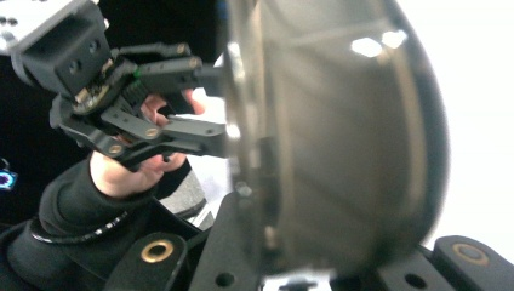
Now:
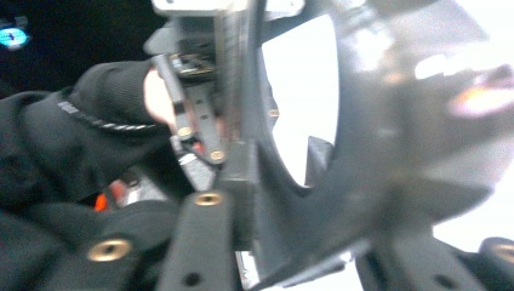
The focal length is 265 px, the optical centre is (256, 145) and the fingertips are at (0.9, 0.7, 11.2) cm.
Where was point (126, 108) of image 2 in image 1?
[94, 214]
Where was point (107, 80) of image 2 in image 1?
[63, 201]
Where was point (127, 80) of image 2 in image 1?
[81, 190]
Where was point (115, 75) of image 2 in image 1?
[71, 191]
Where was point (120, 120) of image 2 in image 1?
[95, 226]
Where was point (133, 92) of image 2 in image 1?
[93, 197]
